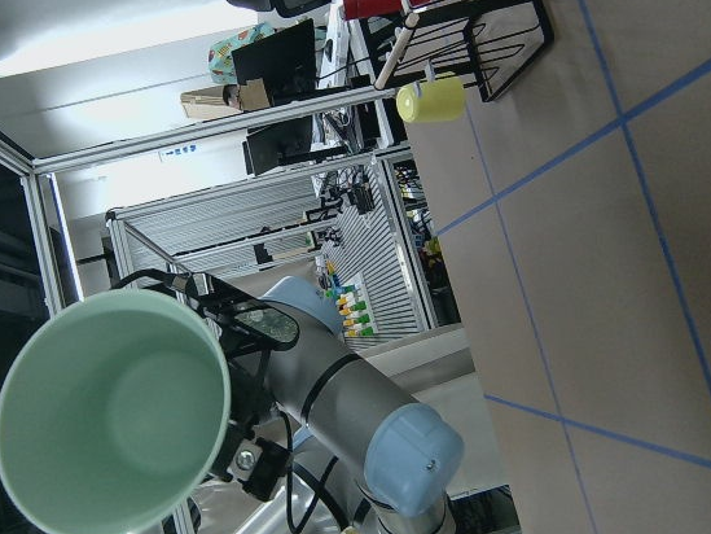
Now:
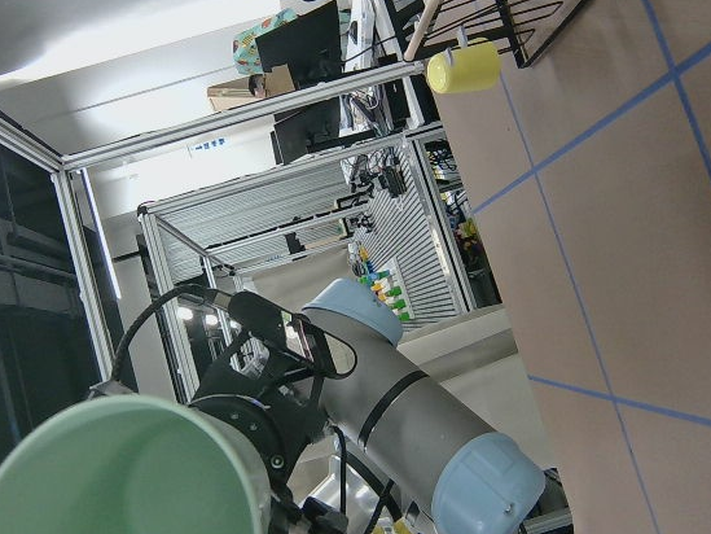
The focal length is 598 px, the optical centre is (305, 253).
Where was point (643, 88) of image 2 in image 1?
[594, 131]
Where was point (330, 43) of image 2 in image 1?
[305, 60]
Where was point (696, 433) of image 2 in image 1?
[634, 455]
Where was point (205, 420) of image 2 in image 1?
moved
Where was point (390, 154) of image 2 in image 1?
[360, 172]
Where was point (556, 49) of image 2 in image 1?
[517, 88]
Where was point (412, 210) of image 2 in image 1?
[379, 227]
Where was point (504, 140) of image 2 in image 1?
[468, 168]
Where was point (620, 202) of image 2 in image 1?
[572, 235]
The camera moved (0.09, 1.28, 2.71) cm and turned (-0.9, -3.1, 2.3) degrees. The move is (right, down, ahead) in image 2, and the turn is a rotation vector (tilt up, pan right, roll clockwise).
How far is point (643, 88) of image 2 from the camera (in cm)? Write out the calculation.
Same point in image 1: (594, 131)
Lens distortion: small
Without the rotation = (594, 131) rotated by (0.9, 3.1, -2.3) degrees = (631, 105)
Parallax in y = 105 - 88 = 17 px
Pixels from centre = 105 - 253 = -148 px
Depth = (focal length · move down - pixels from centre · move ahead) / parallax = (598 · 1.28 - (-148) · 2.71) / 17 = (765.44 - (-401.08)) / 17 = 1166.52 / 17 = 68.6 cm
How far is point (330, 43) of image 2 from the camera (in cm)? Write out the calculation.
Same point in image 1: (305, 60)
Lens distortion: small
Without the rotation = (305, 60) rotated by (0.9, 3.1, -2.3) degrees = (329, 49)
Parallax in y = 49 - 43 = 6 px, too small to triangulate
Depth ≈ 227.3 cm
